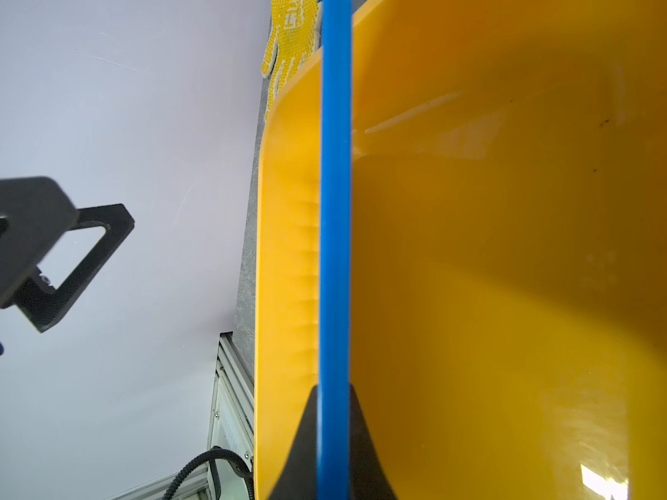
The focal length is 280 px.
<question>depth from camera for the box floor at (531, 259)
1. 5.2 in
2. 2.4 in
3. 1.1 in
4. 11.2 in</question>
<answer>1</answer>
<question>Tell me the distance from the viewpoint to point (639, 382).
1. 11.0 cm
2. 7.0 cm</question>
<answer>1</answer>
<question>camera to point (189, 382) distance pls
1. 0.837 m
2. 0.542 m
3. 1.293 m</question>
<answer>2</answer>
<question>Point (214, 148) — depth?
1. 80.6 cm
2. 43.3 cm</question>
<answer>2</answer>
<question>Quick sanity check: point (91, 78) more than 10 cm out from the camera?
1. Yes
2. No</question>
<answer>1</answer>
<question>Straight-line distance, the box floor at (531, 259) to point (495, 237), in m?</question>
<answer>0.018 m</answer>
